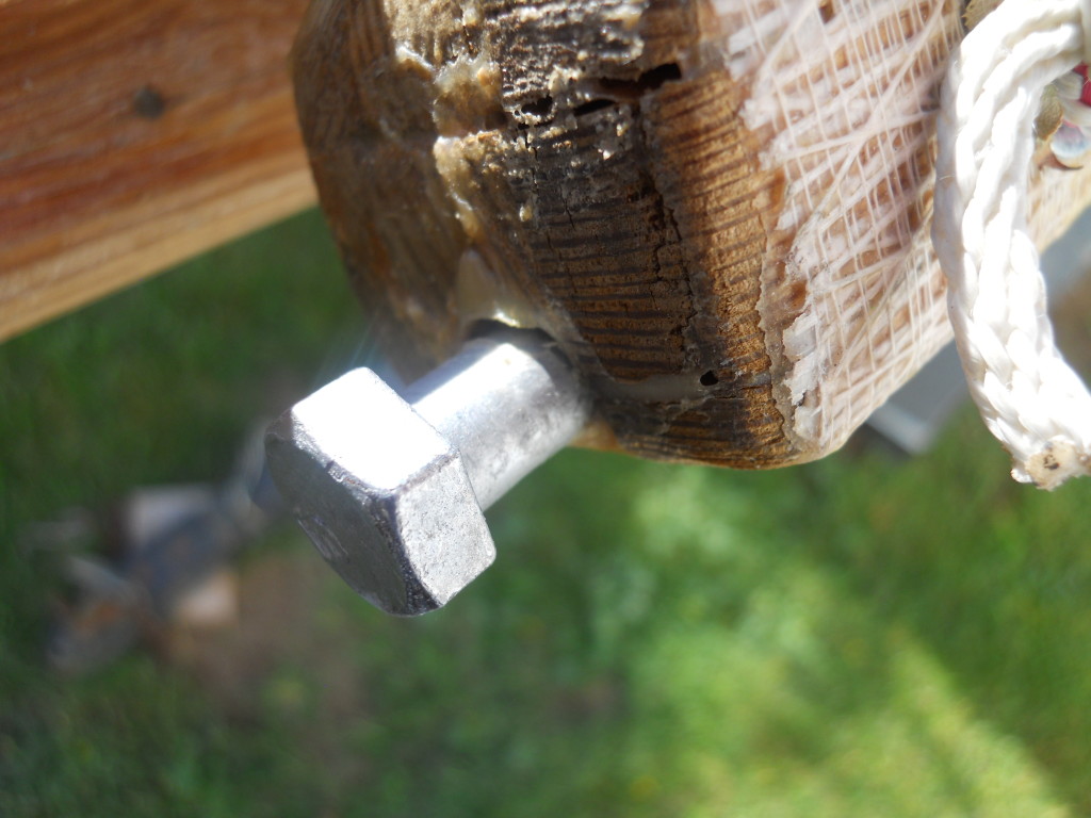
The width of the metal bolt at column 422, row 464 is 2.3 cm.
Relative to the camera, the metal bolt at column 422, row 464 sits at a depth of 13.2 cm.
